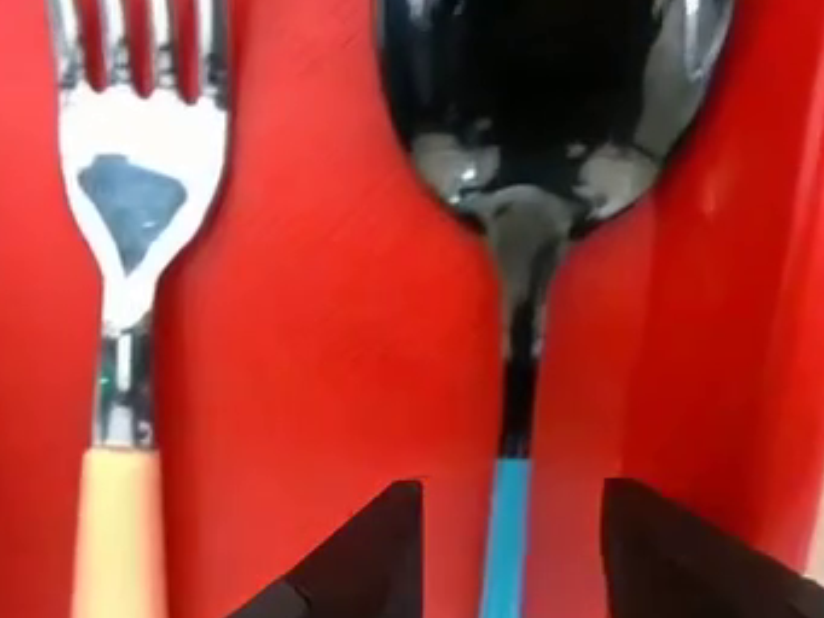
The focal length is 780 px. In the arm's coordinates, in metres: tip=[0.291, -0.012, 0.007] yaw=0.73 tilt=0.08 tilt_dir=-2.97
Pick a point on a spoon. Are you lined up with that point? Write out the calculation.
Spoon: at (556, 59)
Spot straight below the gripper: (507, 483)
Error right in the image ≈ 0.003 m
Error up in the image ≈ 0.059 m
Image right, in the arm's axes = (cos(yaw), sin(yaw)) = (cos(0.73), sin(0.73)) = (0.745, 0.667)
Image up, in the arm's axes = (-sin(yaw), cos(yaw)) = (-0.667, 0.745)
Move = error right * image right + error up * image up = 0.003 * (0.745, 0.667) + 0.059 * (-0.667, 0.745) = (-0.037, 0.046) m
Target = tip + move = (0.291, -0.012) + (-0.037, 0.046) = (0.254, 0.034) m
Distance to move = sqrt((-0.037)^2 + 0.046^2) = 0.059 m
Lined up (within 0.02 m)? 0.059 >= 0.02, so no
